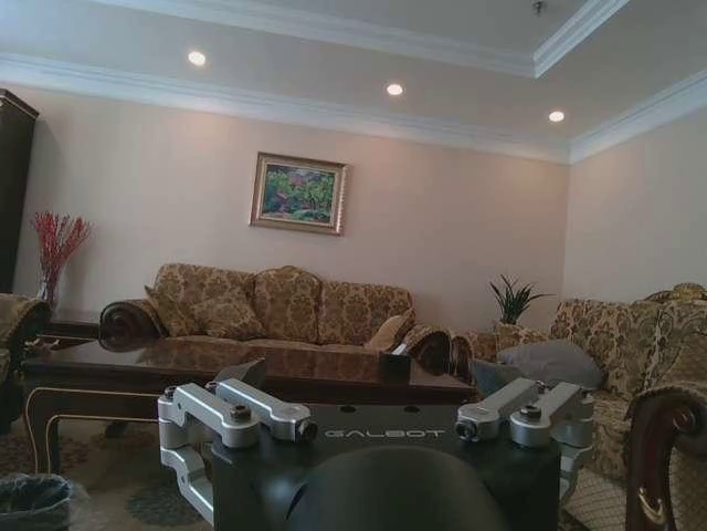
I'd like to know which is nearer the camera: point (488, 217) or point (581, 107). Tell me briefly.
Point (581, 107), I think.
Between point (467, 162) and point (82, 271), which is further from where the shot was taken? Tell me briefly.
Farther: point (467, 162)
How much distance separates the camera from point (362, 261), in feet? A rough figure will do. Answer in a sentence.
It's about 13ft away.
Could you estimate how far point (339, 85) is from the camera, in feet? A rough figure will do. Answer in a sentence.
The camera is 11ft from point (339, 85).
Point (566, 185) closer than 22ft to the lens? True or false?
true
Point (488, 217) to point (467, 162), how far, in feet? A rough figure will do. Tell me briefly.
Around 2ft, point to point.
